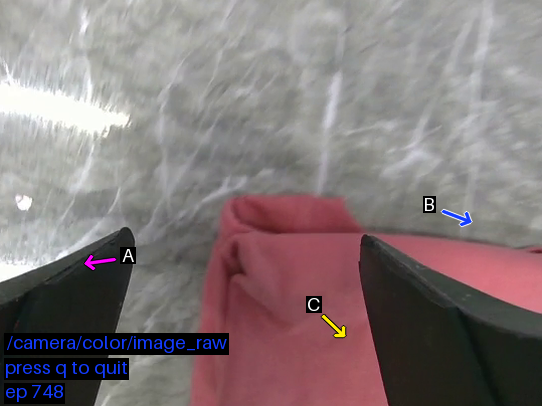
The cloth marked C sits 0.225 m from the camera.
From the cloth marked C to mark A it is 0.159 m.
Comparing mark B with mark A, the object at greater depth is mark B.
